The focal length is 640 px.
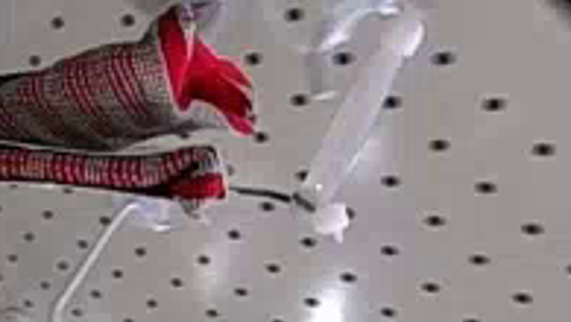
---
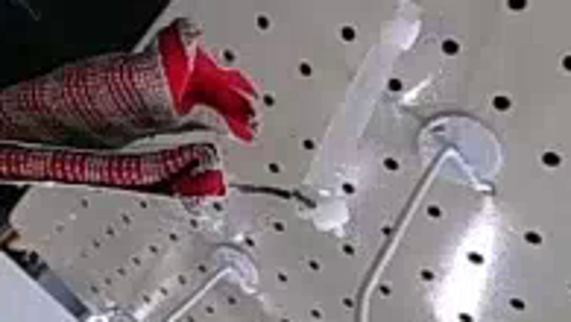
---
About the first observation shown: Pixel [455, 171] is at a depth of 0.305 metres.
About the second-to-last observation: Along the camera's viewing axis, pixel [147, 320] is 0.406 metres out.
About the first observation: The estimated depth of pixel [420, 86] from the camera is 0.289 metres.
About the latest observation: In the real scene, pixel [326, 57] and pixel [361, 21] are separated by 0.024 metres, point to point.
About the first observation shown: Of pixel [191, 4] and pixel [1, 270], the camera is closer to pixel [191, 4].
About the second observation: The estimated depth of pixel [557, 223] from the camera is 0.280 metres.
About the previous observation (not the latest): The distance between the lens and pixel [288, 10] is 0.285 metres.
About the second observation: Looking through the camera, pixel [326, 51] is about 0.284 metres away.
